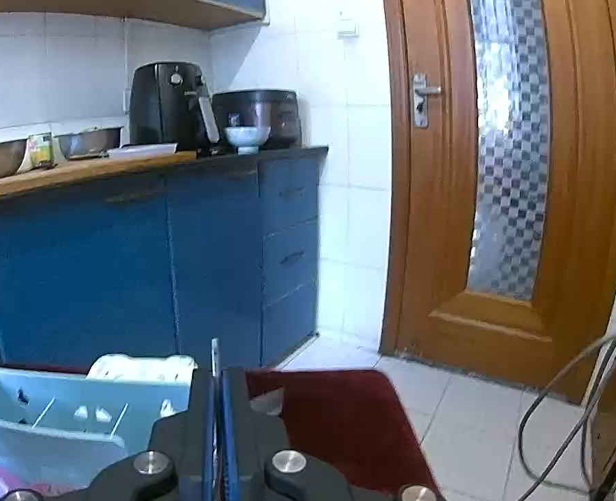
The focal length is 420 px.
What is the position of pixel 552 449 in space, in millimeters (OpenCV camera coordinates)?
(829, 599, 1081)

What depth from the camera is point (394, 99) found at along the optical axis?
1.406 m

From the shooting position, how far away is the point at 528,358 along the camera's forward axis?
136.9 centimetres

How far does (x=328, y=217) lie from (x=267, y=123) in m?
0.459

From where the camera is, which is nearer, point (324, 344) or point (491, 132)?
point (491, 132)

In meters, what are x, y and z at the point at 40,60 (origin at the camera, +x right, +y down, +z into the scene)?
(-0.799, -0.623, 1.029)

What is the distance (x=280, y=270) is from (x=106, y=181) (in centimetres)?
77.5

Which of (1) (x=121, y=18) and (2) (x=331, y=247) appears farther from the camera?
(2) (x=331, y=247)

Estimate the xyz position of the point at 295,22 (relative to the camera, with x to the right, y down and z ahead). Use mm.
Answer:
(-8, -897, 1493)

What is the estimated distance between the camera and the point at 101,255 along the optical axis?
2.643 feet

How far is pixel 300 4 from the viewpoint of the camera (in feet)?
4.800

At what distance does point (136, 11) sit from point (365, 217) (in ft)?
3.699

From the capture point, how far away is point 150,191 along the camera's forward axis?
2.957ft

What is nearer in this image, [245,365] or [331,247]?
[245,365]

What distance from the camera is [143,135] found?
3.928ft

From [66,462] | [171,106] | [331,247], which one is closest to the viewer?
[66,462]

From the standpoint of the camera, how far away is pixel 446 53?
1277 mm

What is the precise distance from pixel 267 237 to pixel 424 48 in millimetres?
858

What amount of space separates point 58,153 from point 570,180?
1616 millimetres

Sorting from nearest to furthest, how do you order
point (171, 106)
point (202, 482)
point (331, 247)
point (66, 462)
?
point (202, 482) < point (66, 462) < point (171, 106) < point (331, 247)

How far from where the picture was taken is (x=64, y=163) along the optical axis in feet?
3.114

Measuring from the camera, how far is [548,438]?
1.133m

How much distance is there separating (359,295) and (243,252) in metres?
0.612
